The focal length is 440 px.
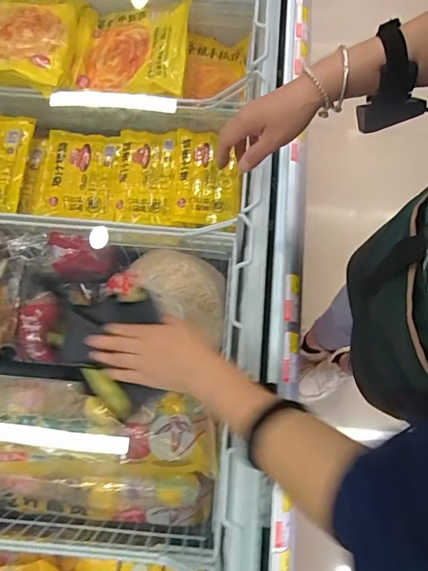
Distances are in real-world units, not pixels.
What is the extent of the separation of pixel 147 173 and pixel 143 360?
1.661 ft

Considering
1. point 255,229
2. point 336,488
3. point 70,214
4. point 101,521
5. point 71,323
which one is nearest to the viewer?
point 336,488

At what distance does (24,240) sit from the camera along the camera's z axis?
2.771 ft

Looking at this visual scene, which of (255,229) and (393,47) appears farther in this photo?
(255,229)

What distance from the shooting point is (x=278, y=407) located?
44.7 cm

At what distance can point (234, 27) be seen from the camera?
3.277 ft

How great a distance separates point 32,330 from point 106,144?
421mm

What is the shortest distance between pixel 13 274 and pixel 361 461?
2.358ft

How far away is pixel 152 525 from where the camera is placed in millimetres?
801

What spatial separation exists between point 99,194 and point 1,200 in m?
0.190

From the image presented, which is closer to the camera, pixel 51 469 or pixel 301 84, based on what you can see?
pixel 301 84

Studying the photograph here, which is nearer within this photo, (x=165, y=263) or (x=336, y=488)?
(x=336, y=488)

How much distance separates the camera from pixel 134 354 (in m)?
0.583

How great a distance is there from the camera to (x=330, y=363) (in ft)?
4.309

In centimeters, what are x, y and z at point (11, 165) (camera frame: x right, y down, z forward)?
(-40.4, -24.1, 87.1)

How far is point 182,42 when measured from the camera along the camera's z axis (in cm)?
91.6

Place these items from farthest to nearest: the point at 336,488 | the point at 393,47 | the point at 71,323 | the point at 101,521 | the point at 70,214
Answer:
the point at 70,214, the point at 101,521, the point at 71,323, the point at 393,47, the point at 336,488

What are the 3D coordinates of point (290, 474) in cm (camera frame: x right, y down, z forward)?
(6.7, 16.6, 39.4)

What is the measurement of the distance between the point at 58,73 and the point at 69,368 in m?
0.630

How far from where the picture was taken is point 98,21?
97.7cm

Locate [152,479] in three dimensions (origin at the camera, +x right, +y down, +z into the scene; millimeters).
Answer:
(-104, 325, 758)

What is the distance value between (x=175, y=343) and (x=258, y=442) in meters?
0.165

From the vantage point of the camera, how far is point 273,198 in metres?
0.682
